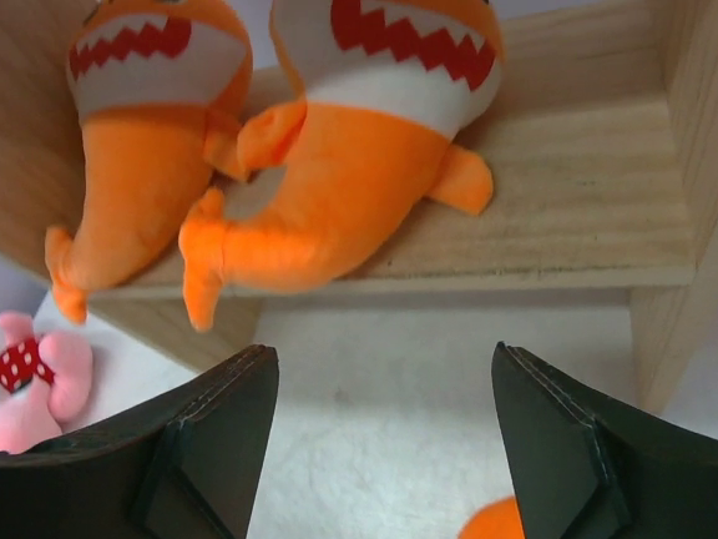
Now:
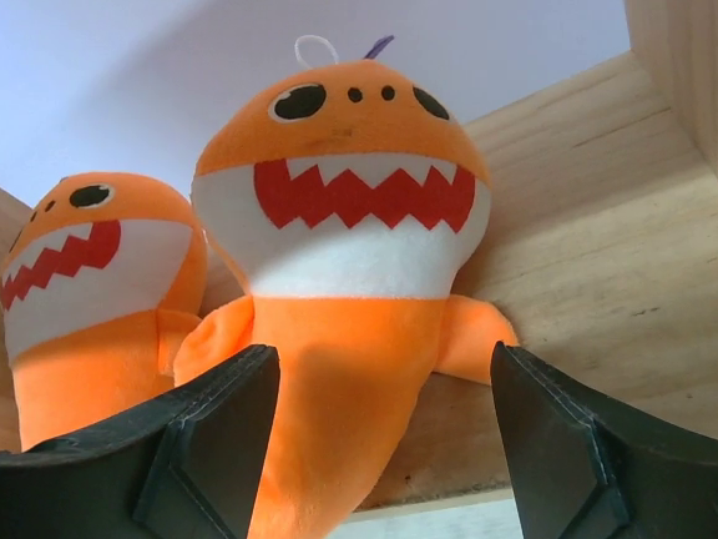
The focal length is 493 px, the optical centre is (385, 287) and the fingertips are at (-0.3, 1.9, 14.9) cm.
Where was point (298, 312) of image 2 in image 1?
[343, 117]
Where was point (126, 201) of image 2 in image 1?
[197, 6]
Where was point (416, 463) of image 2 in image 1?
[398, 254]
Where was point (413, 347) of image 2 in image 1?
[418, 166]
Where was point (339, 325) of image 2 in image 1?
[372, 132]
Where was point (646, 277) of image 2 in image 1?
[594, 161]
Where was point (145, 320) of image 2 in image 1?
[198, 113]
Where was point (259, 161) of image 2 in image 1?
out of view
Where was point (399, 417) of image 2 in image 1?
[397, 214]
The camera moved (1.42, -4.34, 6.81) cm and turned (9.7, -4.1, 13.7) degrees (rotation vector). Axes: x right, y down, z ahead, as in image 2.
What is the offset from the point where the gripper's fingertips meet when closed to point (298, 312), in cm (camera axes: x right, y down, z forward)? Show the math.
In image 1: (343, 117)
Lens distortion: small
Without the rotation = (343, 117) rotated by (-9.7, 4.1, -13.7) degrees = (352, 216)
Disparity in y = 216 - 312 = -96 px
Pixels from centre = 216 - 287 = -71 px
Depth = (focal length · move down - pixels from centre · move ahead) / disparity = (493 · (-4.34) - (-71) · 6.81) / (-96) = (-2139.62 - (-483.51)) / (-96) = -1656.11 / (-96) = 17.3 cm
Right of the camera = (x - centre x) · depth / focal length = (298 - 385) · 17.3 / 493 = -3.1 cm
Down from the camera = (y - centre y) · depth / focal length = (312 - 287) · 17.3 / 493 = 0.9 cm
Offset = (right, down, depth) - fingertips = (-3.1, 0.9, 17.3) - (-0.3, 1.9, 14.9) = (-2.8, -1.0, 2.4) cm
Would the fingertips close on that exact spot? no
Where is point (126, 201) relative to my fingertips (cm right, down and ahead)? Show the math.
In image 1: (197, 6)
Lens distortion: small
Without the rotation = (197, 6) rotated by (-9.7, 4.1, -13.7) degrees = (202, 155)
Disparity in x = 202 - 126 = 76 px
Pixels from centre = 202 - 385 = -183 px
Depth = (focal length · move right - pixels from centre · move ahead) / disparity = (493 · 1.42 - (-183) · 6.81) / 76 = (700.06 - (-1246.23)) / 76 = 1946.29 / 76 = 25.6 cm
Right of the camera = (x - centre x) · depth / focal length = (126 - 385) · 25.6 / 493 = -13.4 cm
Down from the camera = (y - centre y) · depth / focal length = (201 - 287) · 25.6 / 493 = -4.5 cm
Offset = (right, down, depth) - fingertips = (-13.4, -4.5, 25.6) - (-0.3, 1.9, 14.9) = (-13.1, -6.4, 10.7) cm
Would the fingertips close on that exact spot? no
